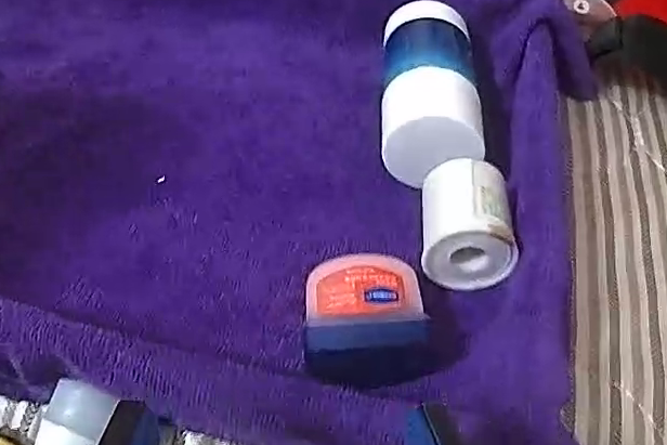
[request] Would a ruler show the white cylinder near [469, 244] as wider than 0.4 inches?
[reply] Yes.
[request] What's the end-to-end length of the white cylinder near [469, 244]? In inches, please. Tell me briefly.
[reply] Probably 1.6 inches.
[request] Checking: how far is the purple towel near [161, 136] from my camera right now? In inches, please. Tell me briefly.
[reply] Looks like 10.1 inches.
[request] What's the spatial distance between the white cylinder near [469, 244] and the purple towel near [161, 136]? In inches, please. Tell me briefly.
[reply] The distance is about 5.1 inches.
